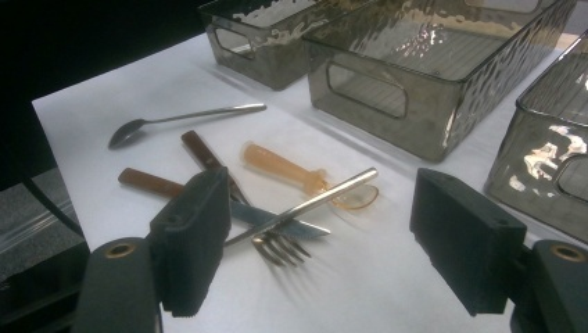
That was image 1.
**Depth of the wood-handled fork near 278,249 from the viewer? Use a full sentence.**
From where the picture was taken, the wood-handled fork near 278,249 is about 21.1 centimetres away.

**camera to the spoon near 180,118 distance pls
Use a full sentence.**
From the viewpoint of this photo, the spoon near 180,118 is 34.6 centimetres away.

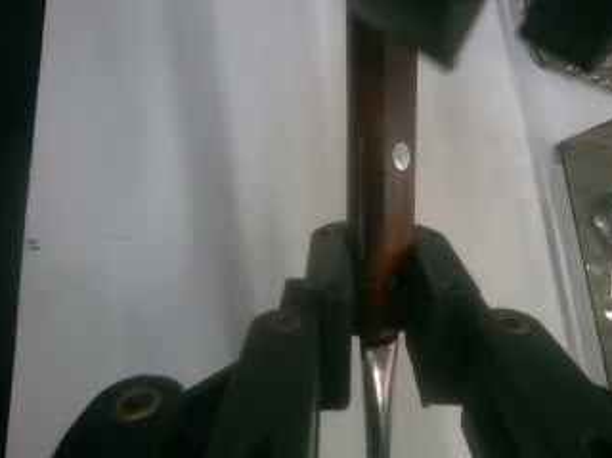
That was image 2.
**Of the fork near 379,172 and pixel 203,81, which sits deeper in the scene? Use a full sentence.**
Of the fork near 379,172 and pixel 203,81, the more remote from the camera is pixel 203,81.

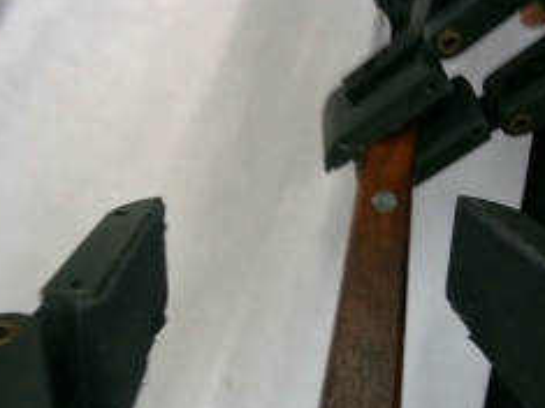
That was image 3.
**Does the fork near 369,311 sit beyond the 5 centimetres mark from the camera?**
Yes

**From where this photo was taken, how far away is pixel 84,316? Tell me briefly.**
The range from the camera to pixel 84,316 is 6.6 centimetres.

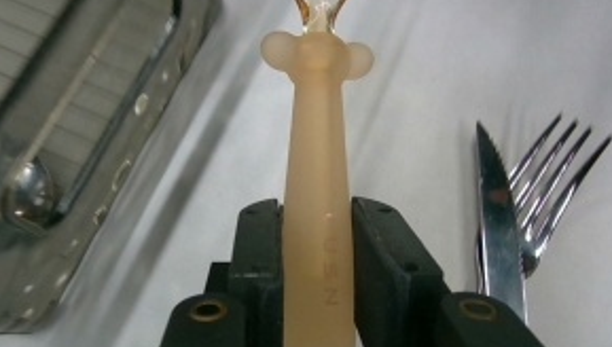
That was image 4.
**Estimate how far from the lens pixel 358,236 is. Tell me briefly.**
Looking through the camera, pixel 358,236 is about 8.8 centimetres away.

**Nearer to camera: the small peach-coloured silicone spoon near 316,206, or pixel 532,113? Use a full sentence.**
Weighing the small peach-coloured silicone spoon near 316,206 against pixel 532,113 for camera distance, the nearer is the small peach-coloured silicone spoon near 316,206.

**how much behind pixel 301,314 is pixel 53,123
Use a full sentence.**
The distance from the camera to pixel 53,123 exceeds that to pixel 301,314 by 2.5 centimetres.

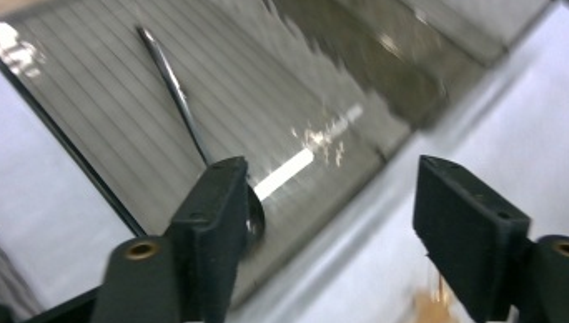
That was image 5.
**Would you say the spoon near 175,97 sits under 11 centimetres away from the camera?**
No

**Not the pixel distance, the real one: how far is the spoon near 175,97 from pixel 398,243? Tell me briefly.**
From the spoon near 175,97 to pixel 398,243 it is 17.1 centimetres.

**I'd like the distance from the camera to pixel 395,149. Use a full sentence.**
From the viewpoint of this photo, pixel 395,149 is 25.1 centimetres away.

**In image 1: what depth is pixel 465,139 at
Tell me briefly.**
Measured from the camera, pixel 465,139 is 26.3 centimetres away.

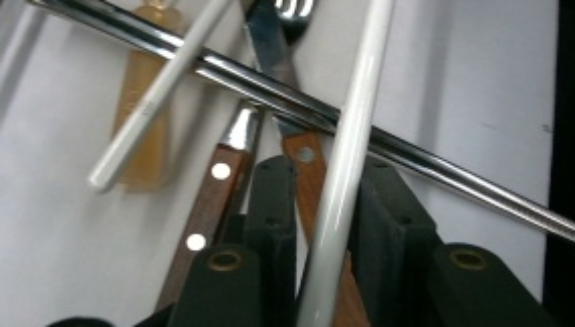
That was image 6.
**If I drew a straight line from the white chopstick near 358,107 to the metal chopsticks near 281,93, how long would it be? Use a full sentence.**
A string stretched from the white chopstick near 358,107 to the metal chopsticks near 281,93 would measure 7.2 centimetres.

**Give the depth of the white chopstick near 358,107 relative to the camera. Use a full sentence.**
The image puts the white chopstick near 358,107 at a depth of 9.3 centimetres.

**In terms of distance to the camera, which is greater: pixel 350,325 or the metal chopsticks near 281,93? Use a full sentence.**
Comparing pixel 350,325 with the metal chopsticks near 281,93, the object at greater depth is the metal chopsticks near 281,93.

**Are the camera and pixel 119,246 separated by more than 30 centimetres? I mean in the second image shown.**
No

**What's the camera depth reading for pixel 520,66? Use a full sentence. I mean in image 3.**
Relative to the camera, pixel 520,66 sits at a depth of 13.2 centimetres.

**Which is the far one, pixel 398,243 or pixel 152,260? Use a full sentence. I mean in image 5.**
Of pixel 398,243 and pixel 152,260, the camera is farther from pixel 398,243.

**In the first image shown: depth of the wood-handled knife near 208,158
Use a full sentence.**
The wood-handled knife near 208,158 has a depth from the camera of 28.0 centimetres.

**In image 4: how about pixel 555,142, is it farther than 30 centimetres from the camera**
No

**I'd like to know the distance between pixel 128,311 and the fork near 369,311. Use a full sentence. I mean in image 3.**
Going straight from pixel 128,311 to the fork near 369,311 covers 4.2 centimetres.

